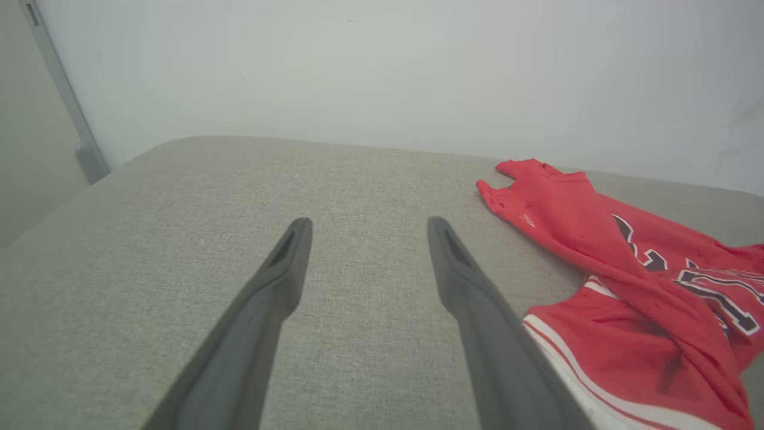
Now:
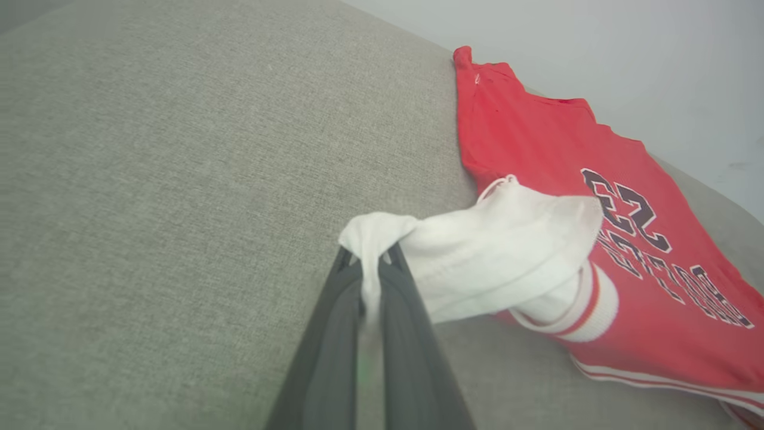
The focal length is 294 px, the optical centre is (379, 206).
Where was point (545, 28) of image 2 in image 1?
[475, 100]
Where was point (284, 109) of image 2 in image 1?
[212, 286]
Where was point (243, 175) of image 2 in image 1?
[167, 379]
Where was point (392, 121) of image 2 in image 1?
[324, 260]
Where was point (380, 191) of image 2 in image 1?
[311, 351]
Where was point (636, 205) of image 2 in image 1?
hidden
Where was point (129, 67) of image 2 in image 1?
[70, 286]
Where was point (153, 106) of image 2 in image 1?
[86, 324]
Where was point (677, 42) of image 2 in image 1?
[602, 70]
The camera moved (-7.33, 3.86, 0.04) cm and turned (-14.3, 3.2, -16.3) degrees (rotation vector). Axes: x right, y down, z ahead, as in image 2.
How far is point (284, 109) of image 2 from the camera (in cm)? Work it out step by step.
In image 1: (212, 286)
Lens distortion: small
Without the rotation = (212, 286) rotated by (14.3, -3.2, 16.3) degrees = (187, 160)
Parallax in x = 187 - 284 = -97 px
Pixels from centre = 187 - 379 = -192 px
Depth = (focal length * move right - pixels from centre * move ahead) / parallax = (294 * (-7.33) - (-192) * 0.04) / (-97) = (-2155.02 - (-7.68)) / (-97) = -2147.34 / (-97) = 22.1 cm
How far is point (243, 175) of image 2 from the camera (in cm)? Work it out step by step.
In image 1: (167, 379)
Lens distortion: too large to triangulate
Depth ~ 17.8 cm
